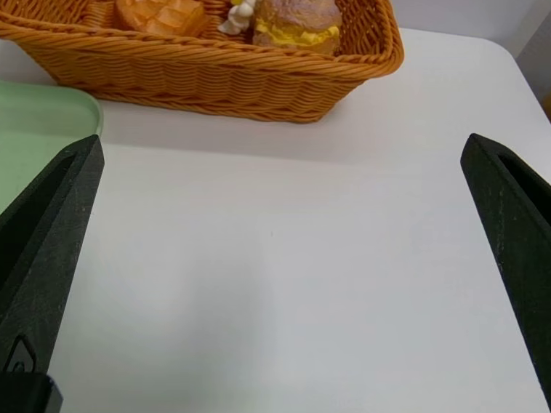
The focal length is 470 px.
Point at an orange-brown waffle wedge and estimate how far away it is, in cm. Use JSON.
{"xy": [157, 11], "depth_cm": 39.3}
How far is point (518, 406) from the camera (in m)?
0.269
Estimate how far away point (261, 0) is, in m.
0.420
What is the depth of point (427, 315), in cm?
30.1
